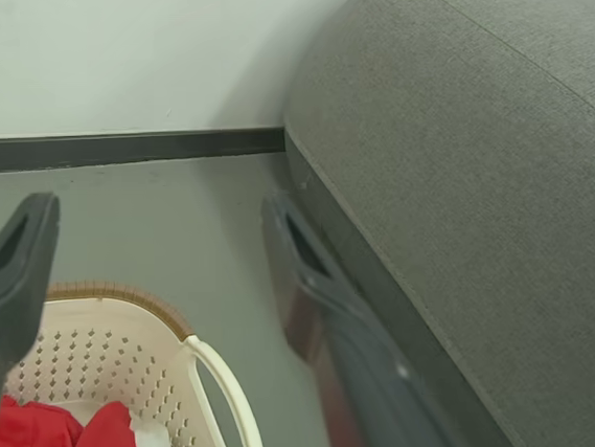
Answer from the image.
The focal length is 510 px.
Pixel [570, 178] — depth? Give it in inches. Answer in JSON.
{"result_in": 16.0}

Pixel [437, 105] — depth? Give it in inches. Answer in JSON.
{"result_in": 18.3}

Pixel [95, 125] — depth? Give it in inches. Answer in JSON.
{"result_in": 22.0}

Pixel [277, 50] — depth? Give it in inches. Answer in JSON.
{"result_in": 24.2}

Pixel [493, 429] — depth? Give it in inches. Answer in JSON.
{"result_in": 18.4}

